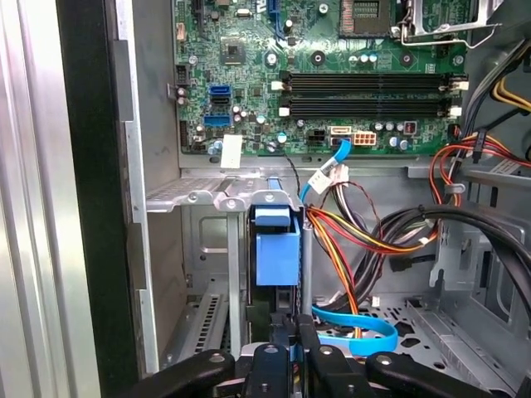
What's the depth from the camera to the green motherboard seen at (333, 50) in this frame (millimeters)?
272 mm
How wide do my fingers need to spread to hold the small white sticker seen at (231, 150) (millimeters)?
15 mm
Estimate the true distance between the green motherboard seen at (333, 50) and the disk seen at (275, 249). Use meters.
0.195 m
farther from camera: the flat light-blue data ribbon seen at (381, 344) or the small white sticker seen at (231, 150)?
The small white sticker
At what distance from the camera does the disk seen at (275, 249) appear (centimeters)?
15.8 cm
